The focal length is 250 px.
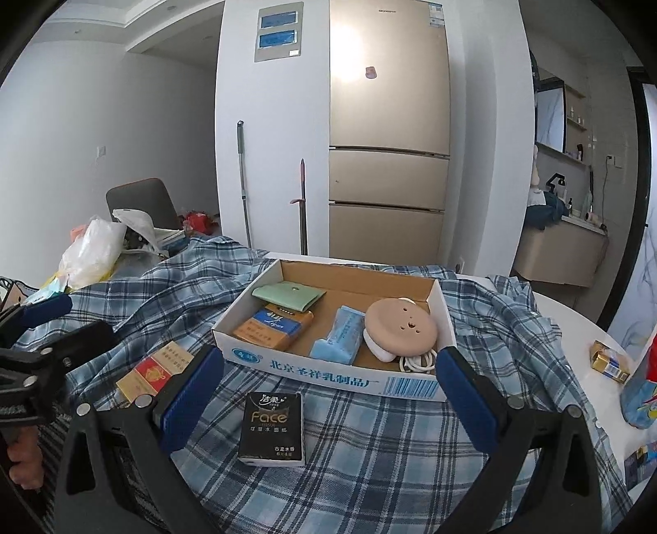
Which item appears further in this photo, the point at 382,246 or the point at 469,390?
the point at 382,246

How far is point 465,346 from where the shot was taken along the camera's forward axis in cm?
27.0

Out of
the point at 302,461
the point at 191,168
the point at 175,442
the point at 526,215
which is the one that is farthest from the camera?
the point at 191,168

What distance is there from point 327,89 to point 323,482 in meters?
1.71

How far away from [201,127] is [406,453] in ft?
12.72

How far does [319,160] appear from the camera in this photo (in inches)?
58.50

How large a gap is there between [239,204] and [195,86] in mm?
2450

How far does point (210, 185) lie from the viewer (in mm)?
3274

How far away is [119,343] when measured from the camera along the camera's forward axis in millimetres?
231

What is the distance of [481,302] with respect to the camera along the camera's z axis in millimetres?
320

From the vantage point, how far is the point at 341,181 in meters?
1.05

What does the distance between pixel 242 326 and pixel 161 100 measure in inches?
128.73

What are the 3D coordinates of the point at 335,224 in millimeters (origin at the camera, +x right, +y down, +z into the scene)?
(35, -228, 1138)

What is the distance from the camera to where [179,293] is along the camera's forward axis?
328 millimetres

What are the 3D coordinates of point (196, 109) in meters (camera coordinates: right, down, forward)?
(-1.785, -2.241, 2.556)

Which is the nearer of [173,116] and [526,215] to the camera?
[526,215]

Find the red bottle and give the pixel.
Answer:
[644,384]

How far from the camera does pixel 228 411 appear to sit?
0.19 meters
